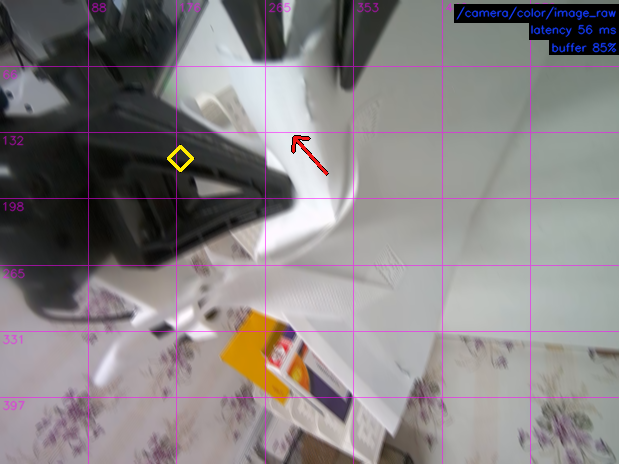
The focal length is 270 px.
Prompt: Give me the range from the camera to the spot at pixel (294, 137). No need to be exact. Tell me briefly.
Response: I'd estimate 9 cm.

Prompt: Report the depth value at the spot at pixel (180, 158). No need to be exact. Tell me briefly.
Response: Looks like 11 cm.

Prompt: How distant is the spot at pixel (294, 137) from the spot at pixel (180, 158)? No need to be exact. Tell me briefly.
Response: 5 cm or so.

